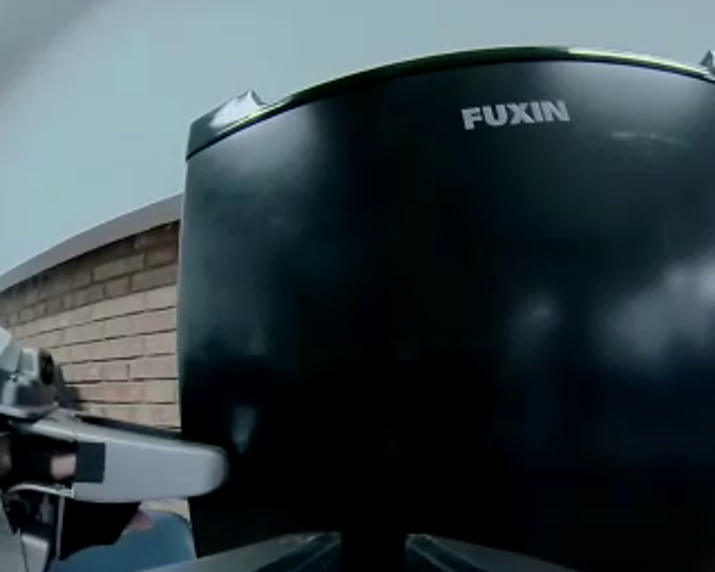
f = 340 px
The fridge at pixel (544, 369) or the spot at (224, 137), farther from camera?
spot at (224, 137)
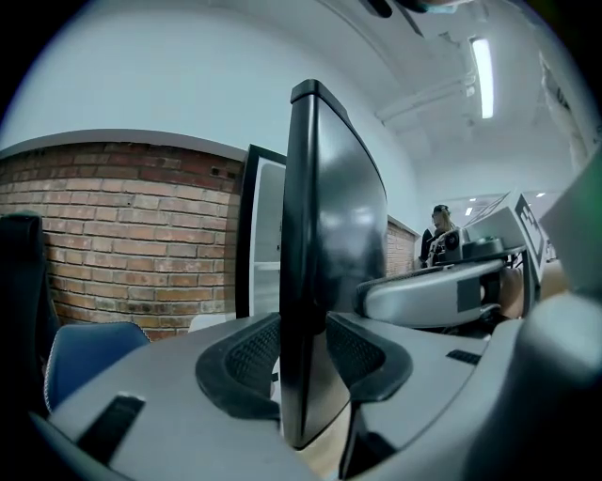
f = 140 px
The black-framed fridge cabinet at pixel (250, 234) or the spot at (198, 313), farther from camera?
spot at (198, 313)
